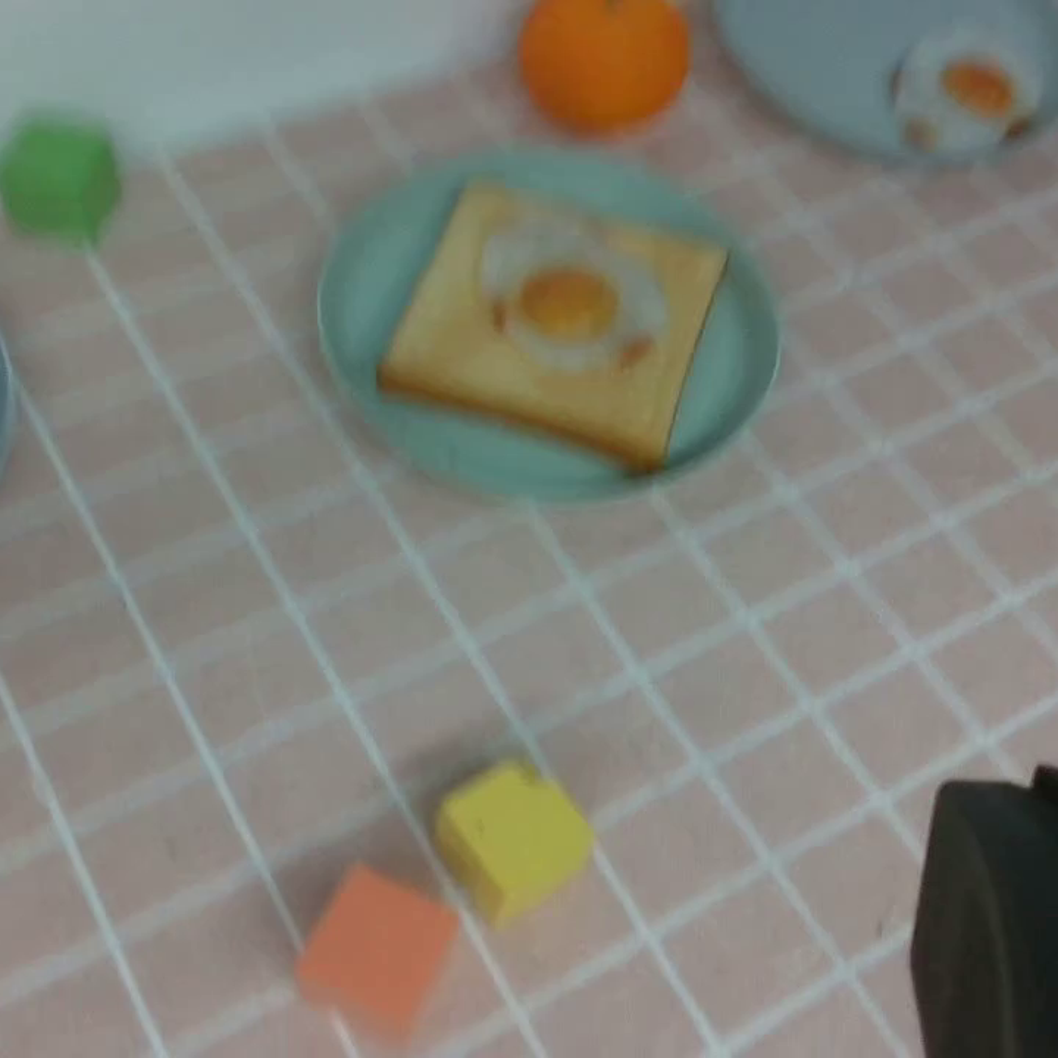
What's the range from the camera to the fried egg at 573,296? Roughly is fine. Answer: 54 centimeters
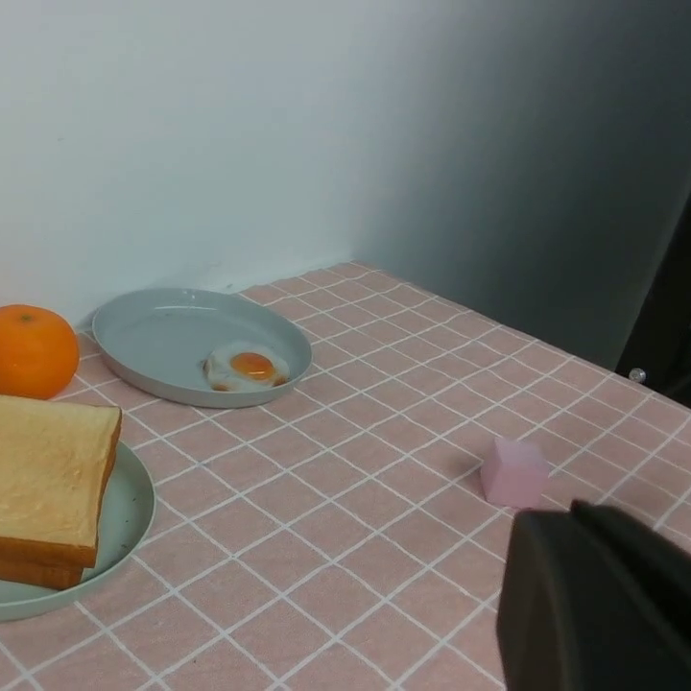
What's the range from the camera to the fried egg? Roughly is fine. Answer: 77 centimeters
